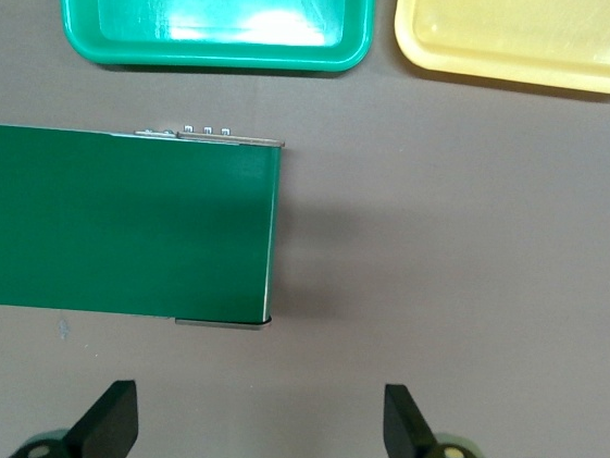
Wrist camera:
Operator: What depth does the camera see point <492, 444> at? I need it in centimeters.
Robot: 48.2
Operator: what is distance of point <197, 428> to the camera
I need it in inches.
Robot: 18.2
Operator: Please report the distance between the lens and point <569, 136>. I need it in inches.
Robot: 15.8
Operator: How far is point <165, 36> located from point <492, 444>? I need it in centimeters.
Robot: 54.9
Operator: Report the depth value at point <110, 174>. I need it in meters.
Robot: 0.324
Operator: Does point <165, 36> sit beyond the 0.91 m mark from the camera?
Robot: nope
